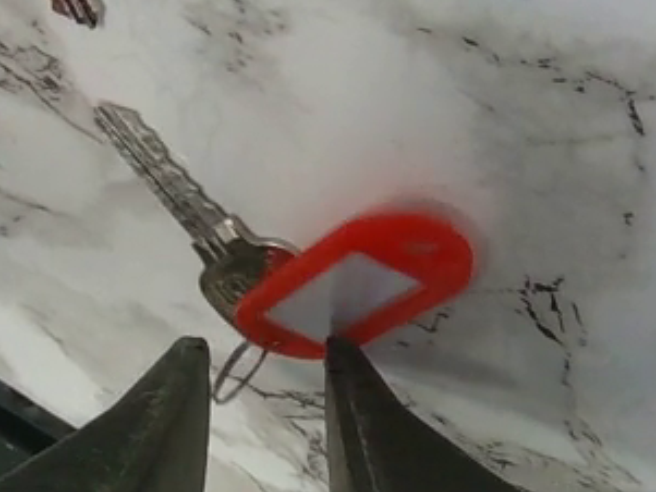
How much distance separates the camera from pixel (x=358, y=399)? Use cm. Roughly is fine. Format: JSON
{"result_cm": 11}
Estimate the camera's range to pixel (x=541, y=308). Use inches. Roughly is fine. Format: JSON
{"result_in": 5}
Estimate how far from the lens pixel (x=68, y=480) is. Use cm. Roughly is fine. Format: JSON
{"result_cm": 8}
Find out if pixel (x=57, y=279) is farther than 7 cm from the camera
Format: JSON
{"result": true}
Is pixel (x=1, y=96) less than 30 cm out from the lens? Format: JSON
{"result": true}
